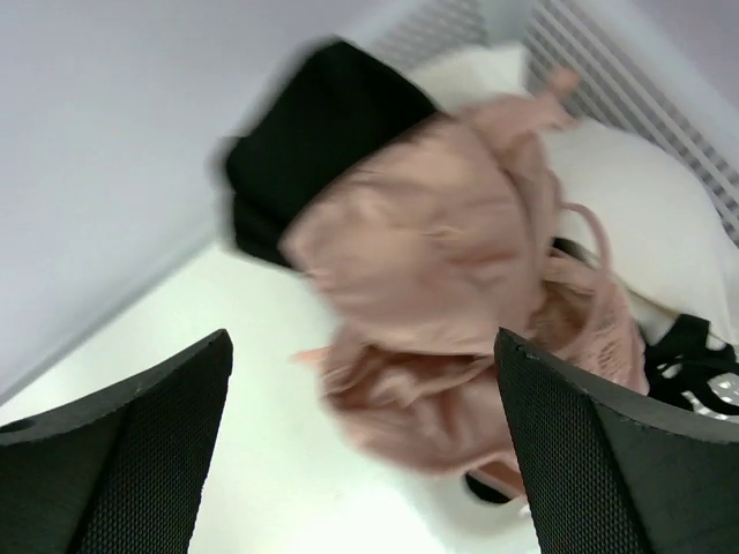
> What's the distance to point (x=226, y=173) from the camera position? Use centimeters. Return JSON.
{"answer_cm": 26.5}
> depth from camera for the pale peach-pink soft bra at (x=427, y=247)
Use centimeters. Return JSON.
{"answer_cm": 25.1}
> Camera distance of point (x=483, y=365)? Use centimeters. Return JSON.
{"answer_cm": 24.2}
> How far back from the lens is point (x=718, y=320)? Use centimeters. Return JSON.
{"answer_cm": 23.4}
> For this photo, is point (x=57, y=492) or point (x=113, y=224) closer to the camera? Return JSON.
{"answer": "point (x=57, y=492)"}
